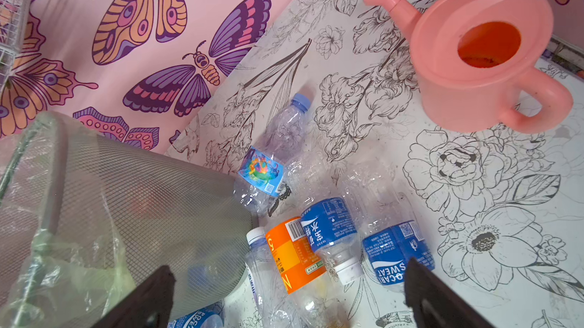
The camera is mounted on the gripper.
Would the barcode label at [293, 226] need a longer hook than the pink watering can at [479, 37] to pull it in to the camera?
Yes
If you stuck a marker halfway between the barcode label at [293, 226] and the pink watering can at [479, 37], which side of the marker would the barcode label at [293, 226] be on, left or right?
Left
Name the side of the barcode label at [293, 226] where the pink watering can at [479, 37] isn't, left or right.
Left
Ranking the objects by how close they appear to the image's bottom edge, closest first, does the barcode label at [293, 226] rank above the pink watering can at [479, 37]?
Yes
